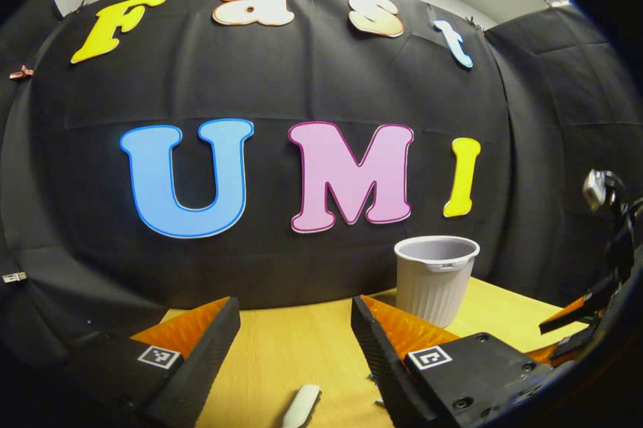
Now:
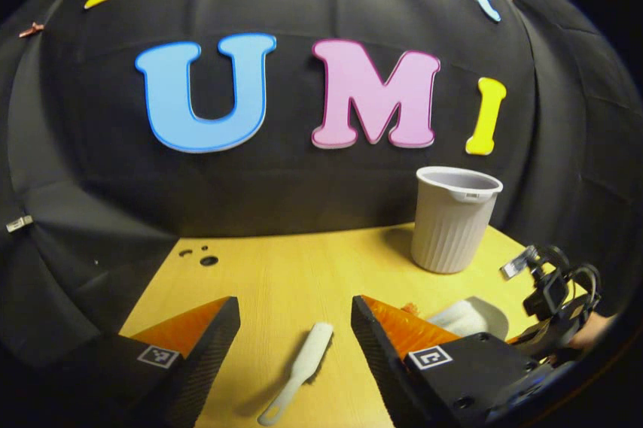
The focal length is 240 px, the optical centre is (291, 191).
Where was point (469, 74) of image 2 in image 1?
[442, 137]
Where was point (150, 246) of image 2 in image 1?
[141, 313]
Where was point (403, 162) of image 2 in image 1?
[381, 236]
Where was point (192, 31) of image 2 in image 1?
[173, 112]
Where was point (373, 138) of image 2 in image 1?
[351, 219]
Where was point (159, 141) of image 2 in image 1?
[145, 225]
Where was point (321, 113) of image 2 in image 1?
[299, 200]
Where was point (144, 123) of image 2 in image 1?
[131, 206]
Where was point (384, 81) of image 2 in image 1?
[359, 161]
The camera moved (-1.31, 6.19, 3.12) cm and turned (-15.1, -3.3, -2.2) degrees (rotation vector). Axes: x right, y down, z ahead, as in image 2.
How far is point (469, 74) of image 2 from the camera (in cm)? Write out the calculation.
Match in image 1: (442, 137)
Lens distortion: too large to triangulate
Depth by eye ≈ 39.9 cm
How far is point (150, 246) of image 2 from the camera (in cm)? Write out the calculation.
Match in image 1: (141, 313)
Lens distortion: too large to triangulate
Depth by eye ≈ 55.7 cm
